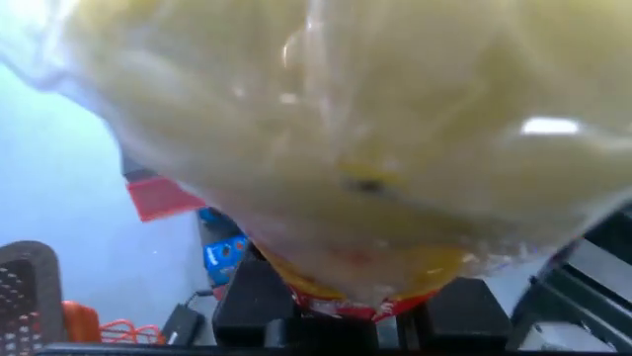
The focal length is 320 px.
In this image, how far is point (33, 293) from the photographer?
11.29 inches

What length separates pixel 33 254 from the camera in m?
0.289

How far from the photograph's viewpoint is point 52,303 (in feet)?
0.889

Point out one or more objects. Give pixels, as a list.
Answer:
- filmed lid [375,129]
